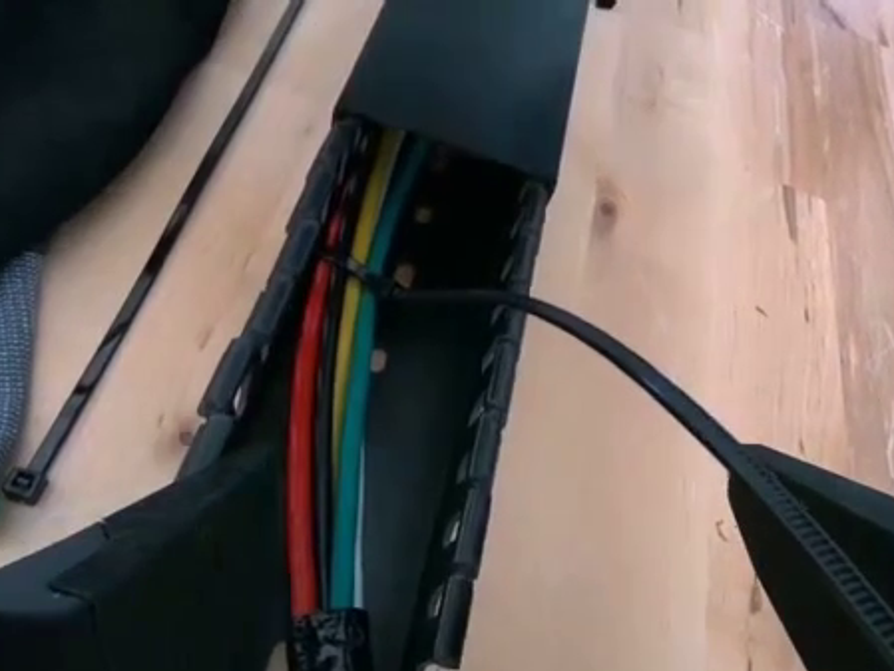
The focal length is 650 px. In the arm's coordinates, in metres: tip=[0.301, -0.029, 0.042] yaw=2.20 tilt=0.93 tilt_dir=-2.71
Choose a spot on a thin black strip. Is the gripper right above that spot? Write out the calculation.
Thin black strip: at (26, 480)
Where the gripper would land: (450, 550)
Gap right in the picture ~ -0.089 m
Gap up in the picture ~ 0.007 m
Picture right, in the arm's axes = (cos(yaw), sin(yaw)) = (cos(2.20), sin(2.20)) = (-0.589, 0.808)
Picture up, in the arm's axes = (-sin(yaw), cos(yaw)) = (-0.808, -0.589)
Move = gap right * picture right + gap up * picture up = -0.089 * (-0.589, 0.808) + 0.007 * (-0.808, -0.589) = (0.047, -0.076) m
Goal = tip + move = (0.301, -0.029) + (0.047, -0.076) = (0.348, -0.105) m
Length of the move = sqrt(0.047**2 + (-0.076)**2) = 0.089 m
Lined up (within 0.02 m)? 0.089 >= 0.02, so no
